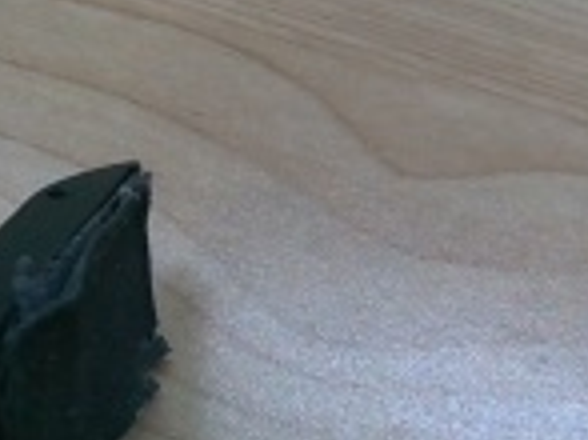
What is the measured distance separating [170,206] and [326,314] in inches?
1.03

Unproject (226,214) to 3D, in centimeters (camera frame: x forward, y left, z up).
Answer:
(11.8, 0.9, 0.1)

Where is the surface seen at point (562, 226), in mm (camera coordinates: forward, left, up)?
(113, -36, -1)

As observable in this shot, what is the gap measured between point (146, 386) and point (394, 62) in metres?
0.06

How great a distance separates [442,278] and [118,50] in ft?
0.19

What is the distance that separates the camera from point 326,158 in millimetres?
120

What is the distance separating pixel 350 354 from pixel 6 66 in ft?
0.22

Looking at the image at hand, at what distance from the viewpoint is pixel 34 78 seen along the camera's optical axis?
130mm

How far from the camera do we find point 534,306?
4.28 inches

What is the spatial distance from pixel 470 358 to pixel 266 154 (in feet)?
0.13

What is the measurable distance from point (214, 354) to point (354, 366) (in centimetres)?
1.7

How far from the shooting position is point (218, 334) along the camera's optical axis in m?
0.11

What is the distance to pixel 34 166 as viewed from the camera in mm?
123

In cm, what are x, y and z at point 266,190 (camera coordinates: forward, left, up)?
(11.9, 0.3, 0.4)

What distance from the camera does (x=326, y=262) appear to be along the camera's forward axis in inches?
4.47

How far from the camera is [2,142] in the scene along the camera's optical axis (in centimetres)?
12.6

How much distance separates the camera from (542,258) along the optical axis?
0.11 meters

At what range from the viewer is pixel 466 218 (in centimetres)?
11.5
